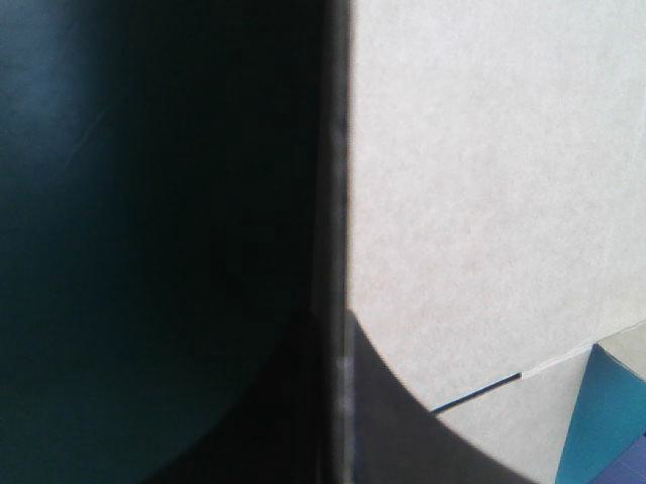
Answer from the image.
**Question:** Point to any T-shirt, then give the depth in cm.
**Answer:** I'd need a view that shows the T-shirt, and this one doesn't.

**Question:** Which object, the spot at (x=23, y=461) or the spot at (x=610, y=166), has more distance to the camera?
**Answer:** the spot at (x=610, y=166)

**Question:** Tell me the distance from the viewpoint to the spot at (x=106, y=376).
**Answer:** 13cm

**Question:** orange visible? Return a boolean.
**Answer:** false

